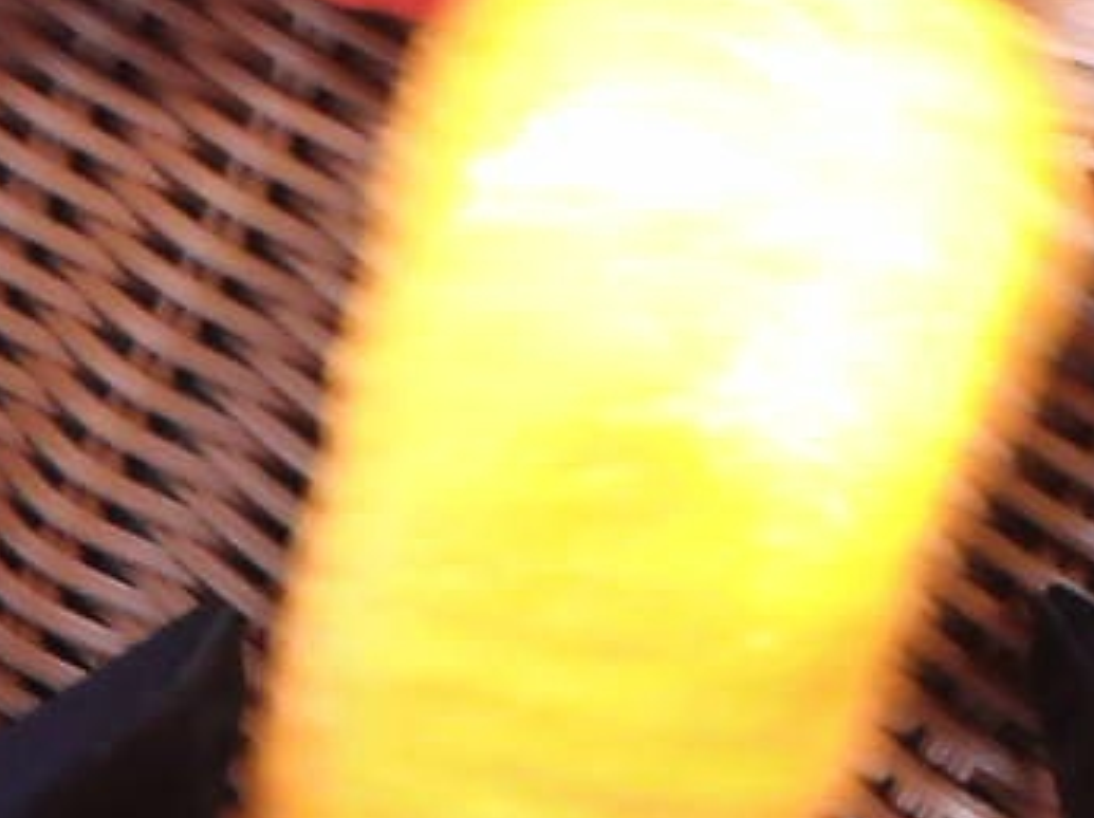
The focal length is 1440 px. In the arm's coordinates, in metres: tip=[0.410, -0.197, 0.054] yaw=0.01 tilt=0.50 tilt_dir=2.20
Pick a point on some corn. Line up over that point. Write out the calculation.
Corn: at (664, 480)
Spot straight below the gripper: (653, 633)
Offset right in the image ~ 0.011 m
Offset up in the image ~ 0.016 m
Image right, in the arm's axes = (cos(yaw), sin(yaw)) = (cos(0.01), sin(0.01)) = (1.000, 0.010)
Image up, in the arm's axes = (-sin(yaw), cos(yaw)) = (-0.010, 1.000)
Move = offset right * image right + offset up * image up = 0.011 * (1.000, 0.010) + 0.016 * (-0.010, 1.000) = (0.011, 0.016) m
Target = tip + move = (0.410, -0.197) + (0.011, 0.016) = (0.421, -0.181) m
Distance to move = sqrt(0.011**2 + 0.016**2) = 0.019 m
Lined up before moving (within 0.02 m)? 0.019 < 0.02, so yes
